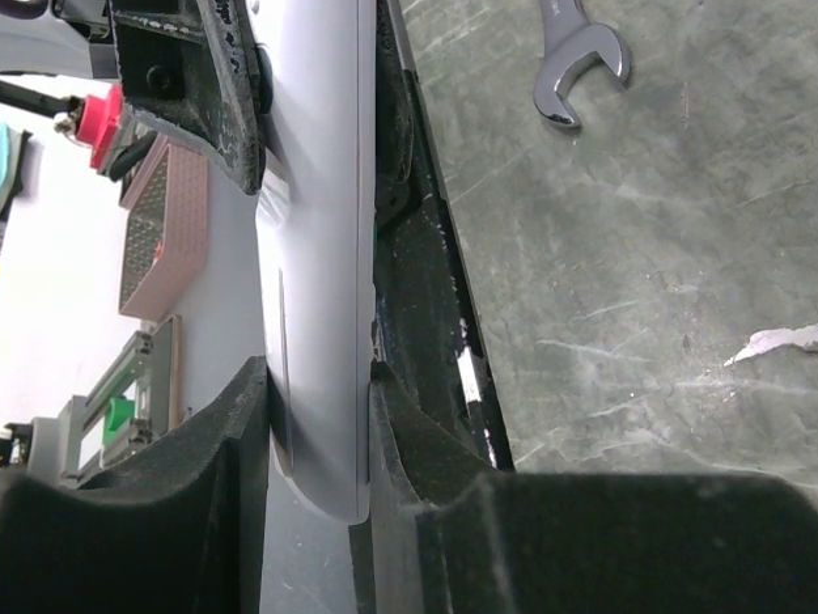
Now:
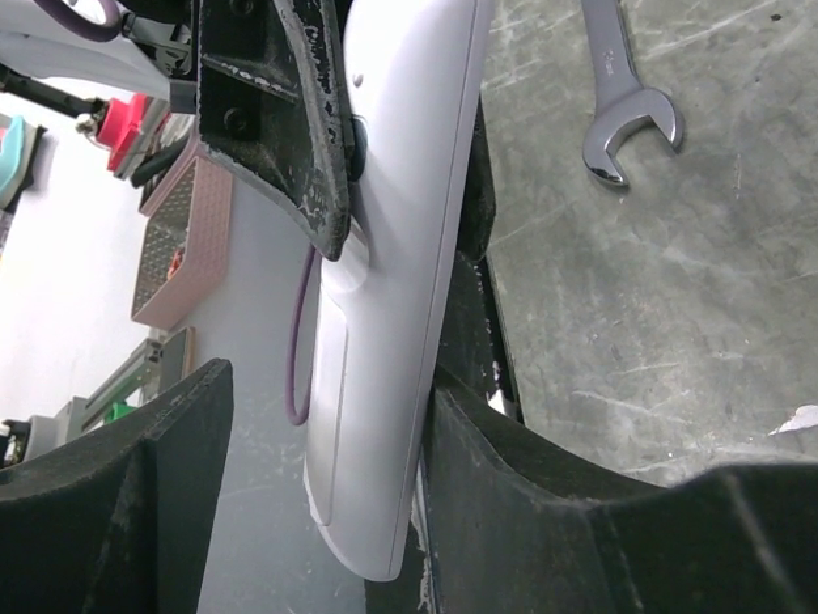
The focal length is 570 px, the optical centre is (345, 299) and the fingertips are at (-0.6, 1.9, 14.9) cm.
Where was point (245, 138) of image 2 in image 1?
[171, 96]
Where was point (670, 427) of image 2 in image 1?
[631, 367]
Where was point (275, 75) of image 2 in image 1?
[185, 21]
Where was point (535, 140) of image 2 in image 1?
[490, 91]
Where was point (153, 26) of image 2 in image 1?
[85, 3]
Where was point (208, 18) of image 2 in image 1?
out of view
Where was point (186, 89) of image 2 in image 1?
[105, 52]
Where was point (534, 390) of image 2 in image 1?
[500, 344]
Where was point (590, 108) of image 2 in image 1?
[540, 51]
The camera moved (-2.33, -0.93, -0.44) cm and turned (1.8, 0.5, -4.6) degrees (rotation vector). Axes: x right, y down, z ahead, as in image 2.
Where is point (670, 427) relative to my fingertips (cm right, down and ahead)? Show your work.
In image 1: (631, 367)
Lens distortion: small
With the camera's turn undone = (631, 367) rotated by (-1.8, -0.5, 4.6) degrees = (619, 407)
Parallax in x = 619 − 670 = -51 px
Pixels from centre = 619 − 345 = 274 px
Depth = (focal length × move right − pixels from centre × move ahead) / parallax = (570 × (-2.33) − 274 × (-0.44)) / (-51) = (-1328.1 − (-120.56)) / (-51) = -1207.54 / (-51) = 23.7 cm
Right of the camera ≈ 13.7 cm
Down from the camera ≈ 5.4 cm
From the fingertips = (right, down, depth) − fingertips = (13.7, 5.4, 23.7) − (-0.6, 1.9, 14.9) = (14.3, 3.5, 8.8) cm
Would closing now pinch that exact spot? no
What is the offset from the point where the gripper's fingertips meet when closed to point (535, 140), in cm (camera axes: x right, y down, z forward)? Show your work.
In image 1: (490, 91)
Lens distortion: small
With the camera's turn undone = (490, 91) rotated by (-1.8, -0.5, 4.6) degrees = (499, 123)
Parallax in x = 499 − 535 = -36 px
Pixels from centre = 499 − 345 = 154 px
Depth = (focal length × move right − pixels from centre × move ahead) / parallax = (570 × (-2.33) − 154 × (-0.44)) / (-36) = (-1328.1 − (-67.76)) / (-36) = -1260.34 / (-36) = 35.0 cm
Right of the camera = (x − centre x) × depth / focal length = (535 − 345) × 35.0 / 570 = 11.7 cm
Down from the camera = (y − centre y) × depth / focal length = (140 − 299) × 35.0 / 570 = -9.8 cm
From the fingertips = (right, down, depth) − fingertips = (11.7, -9.8, 35.0) − (-0.6, 1.9, 14.9) = (12.3, -11.7, 20.1) cm
Would closing now pinch that exact spot? no
